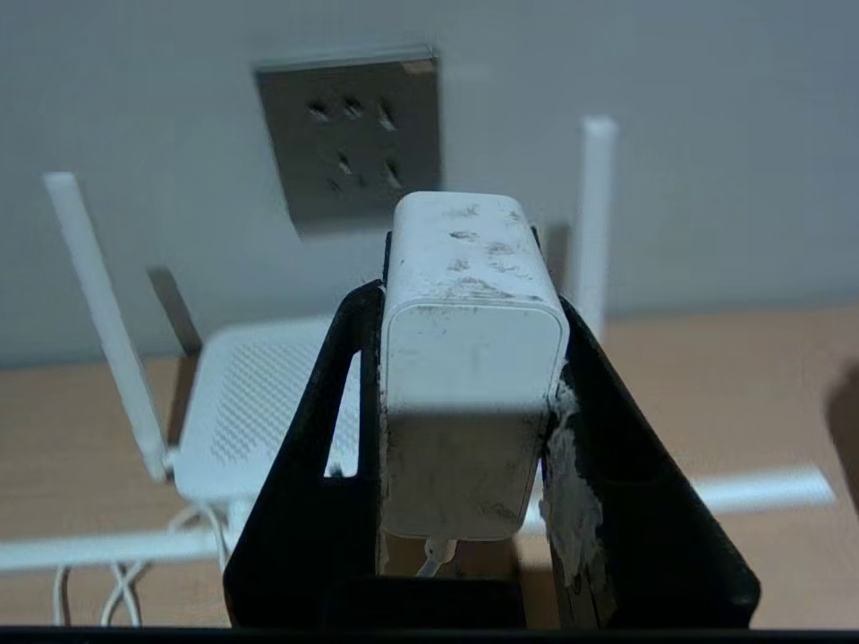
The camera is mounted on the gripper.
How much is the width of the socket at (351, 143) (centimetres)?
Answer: approx. 8.2 cm
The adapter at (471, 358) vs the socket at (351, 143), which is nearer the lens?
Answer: the adapter
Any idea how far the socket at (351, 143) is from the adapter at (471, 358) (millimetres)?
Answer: approx. 210 mm
